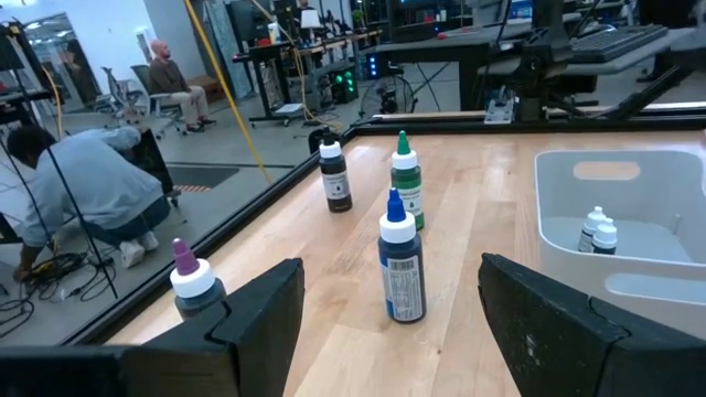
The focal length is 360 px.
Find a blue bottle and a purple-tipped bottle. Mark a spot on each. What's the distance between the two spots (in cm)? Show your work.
Blue bottle: at (398, 242), depth: about 27.2 cm
Purple-tipped bottle: at (200, 290), depth: about 25.2 cm
Offset in the image plane: about 14.6 cm
Depth offset = 27.2 - 25.2 = 2.0 cm
Distance = sqrt(offset in the image plane^2 + depth offset^2) = sqrt(14.6^2 + 2.0^2) = 14.7 cm
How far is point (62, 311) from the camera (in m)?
1.776
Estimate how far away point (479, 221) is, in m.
0.430
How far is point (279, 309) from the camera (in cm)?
8.1
